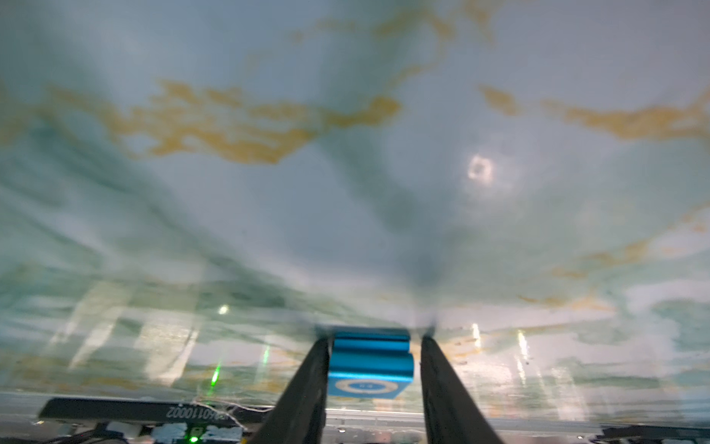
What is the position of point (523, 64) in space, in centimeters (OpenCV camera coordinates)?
(1.9, -1.7, 2.7)

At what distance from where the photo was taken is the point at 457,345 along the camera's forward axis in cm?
9.7

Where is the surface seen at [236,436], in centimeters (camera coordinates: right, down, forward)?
(-9.5, 16.2, 22.1)

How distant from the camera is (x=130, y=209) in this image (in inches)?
1.85

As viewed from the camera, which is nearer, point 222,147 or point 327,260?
point 222,147

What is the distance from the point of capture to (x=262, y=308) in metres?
0.077

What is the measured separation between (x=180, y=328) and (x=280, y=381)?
3.13 inches

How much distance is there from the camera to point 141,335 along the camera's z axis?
0.317ft

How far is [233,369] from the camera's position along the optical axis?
0.429 ft

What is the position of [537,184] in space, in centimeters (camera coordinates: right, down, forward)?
(2.9, -0.6, 3.9)

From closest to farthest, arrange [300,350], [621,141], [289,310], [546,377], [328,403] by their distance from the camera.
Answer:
[621,141] → [289,310] → [300,350] → [546,377] → [328,403]

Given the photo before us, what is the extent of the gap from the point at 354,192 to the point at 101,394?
241 mm

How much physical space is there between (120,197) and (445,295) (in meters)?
0.071

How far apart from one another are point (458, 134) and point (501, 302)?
54mm

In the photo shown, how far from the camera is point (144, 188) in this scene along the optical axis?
0.043 m

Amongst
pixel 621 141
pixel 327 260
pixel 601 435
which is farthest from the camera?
pixel 601 435

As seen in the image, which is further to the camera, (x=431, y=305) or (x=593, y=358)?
(x=593, y=358)

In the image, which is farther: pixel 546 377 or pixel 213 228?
pixel 546 377

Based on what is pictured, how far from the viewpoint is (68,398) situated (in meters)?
0.190

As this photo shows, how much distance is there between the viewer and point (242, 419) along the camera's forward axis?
221 millimetres

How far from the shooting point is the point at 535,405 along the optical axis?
0.205m

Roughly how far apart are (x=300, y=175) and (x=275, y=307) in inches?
1.95
